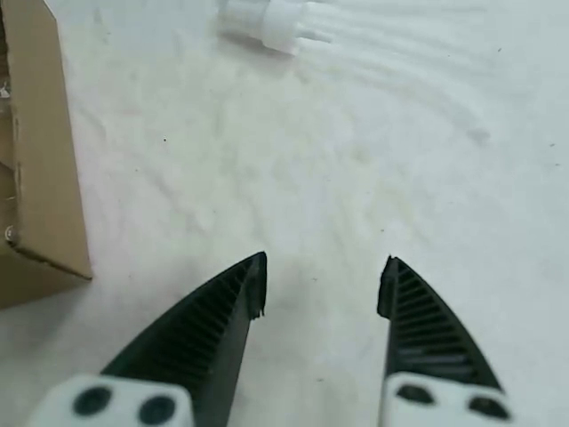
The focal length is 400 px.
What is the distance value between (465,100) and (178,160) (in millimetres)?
149

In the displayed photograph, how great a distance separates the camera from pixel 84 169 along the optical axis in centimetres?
19.2

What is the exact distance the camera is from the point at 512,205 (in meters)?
0.190

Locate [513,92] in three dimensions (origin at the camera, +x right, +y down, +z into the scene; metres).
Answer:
(0.115, -0.063, 0.209)

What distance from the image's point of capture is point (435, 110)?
0.673 ft

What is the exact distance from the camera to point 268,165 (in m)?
0.193

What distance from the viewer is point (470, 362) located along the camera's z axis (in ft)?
0.285

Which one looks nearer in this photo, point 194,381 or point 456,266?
point 194,381

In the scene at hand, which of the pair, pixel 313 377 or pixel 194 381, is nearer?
pixel 194 381

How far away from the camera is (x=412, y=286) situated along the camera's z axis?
0.116 metres

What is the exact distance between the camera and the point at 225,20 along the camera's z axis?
21.7cm

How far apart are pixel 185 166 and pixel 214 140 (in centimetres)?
1.9

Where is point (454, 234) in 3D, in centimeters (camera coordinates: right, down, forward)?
(7.5, 1.0, 18.5)

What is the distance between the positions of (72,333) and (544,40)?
10.80 inches

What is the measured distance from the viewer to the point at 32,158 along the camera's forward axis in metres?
0.151

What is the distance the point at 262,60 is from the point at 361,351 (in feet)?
0.503

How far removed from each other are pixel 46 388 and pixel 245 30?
185mm

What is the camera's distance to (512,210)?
0.620 feet

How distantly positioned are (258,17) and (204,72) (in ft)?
0.127

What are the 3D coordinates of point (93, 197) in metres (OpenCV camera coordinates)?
(-0.092, -0.008, 0.186)

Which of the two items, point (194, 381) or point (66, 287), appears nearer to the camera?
point (194, 381)
